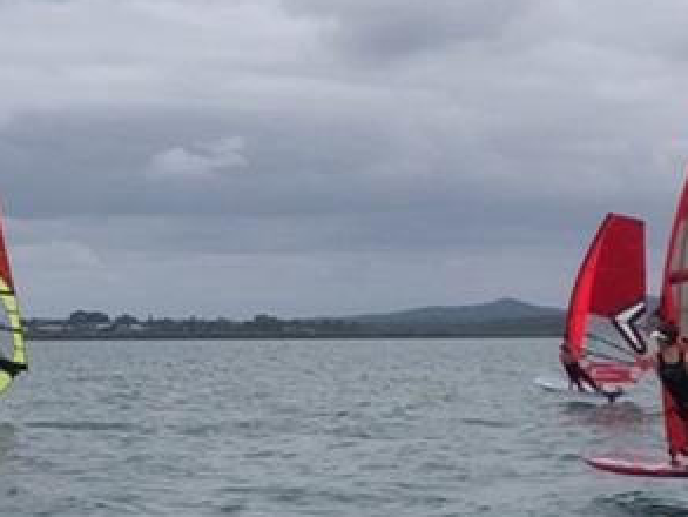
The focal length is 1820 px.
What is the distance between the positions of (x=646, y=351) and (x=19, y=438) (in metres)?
16.8

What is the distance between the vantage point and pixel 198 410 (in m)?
49.4

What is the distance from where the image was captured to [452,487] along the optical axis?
25.2m

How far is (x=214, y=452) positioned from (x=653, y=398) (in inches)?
743

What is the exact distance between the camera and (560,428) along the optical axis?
37901mm

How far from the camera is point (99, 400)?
55.0 metres

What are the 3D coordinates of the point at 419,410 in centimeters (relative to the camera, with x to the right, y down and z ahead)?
(207, 416, 4991)

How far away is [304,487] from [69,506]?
3.92 m

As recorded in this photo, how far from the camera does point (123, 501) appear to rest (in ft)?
76.7

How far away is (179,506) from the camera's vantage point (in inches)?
903

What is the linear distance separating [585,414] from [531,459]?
12.9m

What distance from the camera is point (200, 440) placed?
35905 mm

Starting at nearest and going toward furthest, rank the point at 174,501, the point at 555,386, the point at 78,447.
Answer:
1. the point at 174,501
2. the point at 78,447
3. the point at 555,386

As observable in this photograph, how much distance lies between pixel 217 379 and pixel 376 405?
2820cm

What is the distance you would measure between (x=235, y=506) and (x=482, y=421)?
20.4 m

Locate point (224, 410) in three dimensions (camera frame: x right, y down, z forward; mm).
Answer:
(-3230, 4105, 49519)

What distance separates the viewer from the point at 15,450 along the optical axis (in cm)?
3214

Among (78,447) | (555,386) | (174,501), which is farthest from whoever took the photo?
(555,386)

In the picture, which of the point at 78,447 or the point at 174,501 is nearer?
the point at 174,501

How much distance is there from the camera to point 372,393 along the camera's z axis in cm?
6296

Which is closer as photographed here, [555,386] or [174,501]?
[174,501]

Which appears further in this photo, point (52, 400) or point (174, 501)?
point (52, 400)

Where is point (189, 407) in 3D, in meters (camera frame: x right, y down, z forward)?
(-4.30, 4.15, 50.89)
